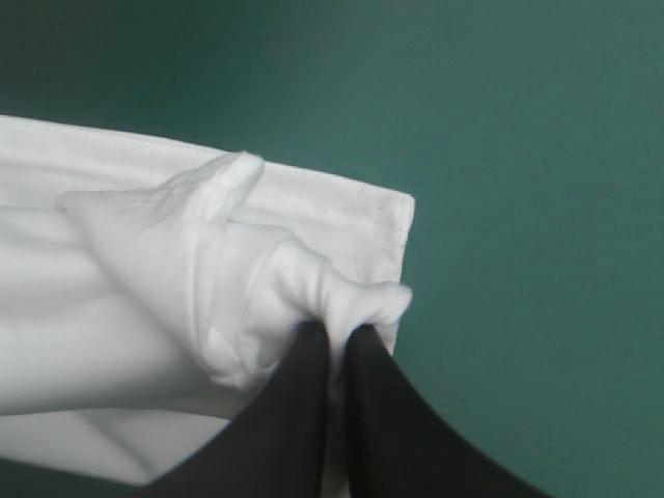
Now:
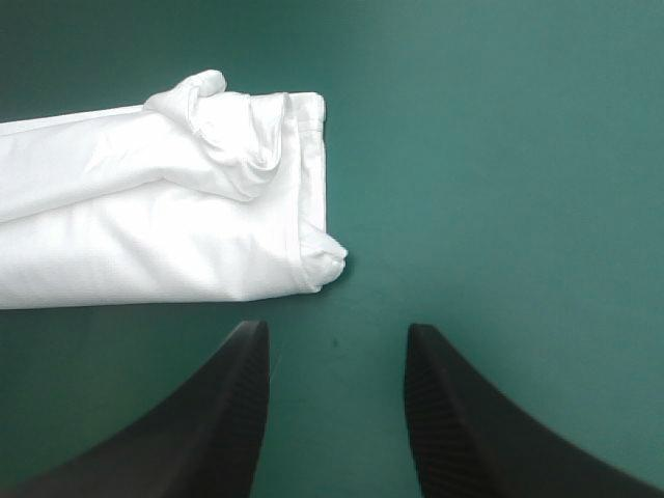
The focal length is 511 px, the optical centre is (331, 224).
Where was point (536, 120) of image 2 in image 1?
[659, 286]
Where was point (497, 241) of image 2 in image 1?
[591, 429]
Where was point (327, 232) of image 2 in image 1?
hidden
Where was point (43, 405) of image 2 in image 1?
out of view
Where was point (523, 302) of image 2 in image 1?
out of view
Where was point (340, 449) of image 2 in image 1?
out of view
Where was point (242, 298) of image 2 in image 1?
hidden
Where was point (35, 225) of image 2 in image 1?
out of view
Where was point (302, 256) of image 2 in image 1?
hidden
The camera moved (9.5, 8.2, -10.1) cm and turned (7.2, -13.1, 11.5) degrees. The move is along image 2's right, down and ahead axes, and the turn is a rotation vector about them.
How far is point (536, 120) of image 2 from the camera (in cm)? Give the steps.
Same point in image 1: (659, 286)
Lens distortion: small
Corrected for the turn = (659, 286) rotated by (-7.2, 13.1, -11.5) degrees = (879, 276)
Shift in x = 879 − 536 = 343 px
Pixels from centre = 879 − 331 = 548 px
Depth = (focal length × move right − pixels from centre × move ahead) / shift = (511 × 9.5 − 548 × (-10.1)) / 343 = (4854.5 − (-5534.8)) / 343 = 10389.3 / 343 = 30.3 cm
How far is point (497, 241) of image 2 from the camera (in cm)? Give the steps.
Same point in image 1: (591, 429)
Lens distortion: small
Corrected for the turn = (591, 429) rotated by (-7.2, 13.1, -11.5) degrees = (840, 469)
Shift in x = 840 − 497 = 343 px
Pixels from centre = 840 − 331 = 509 px
Depth = (focal length × move right − pixels from centre × move ahead) / shift = (511 × 9.5 − 509 × (-10.1)) / 343 = (4854.5 − (-5140.9)) / 343 = 9995.4 / 343 = 29.1 cm
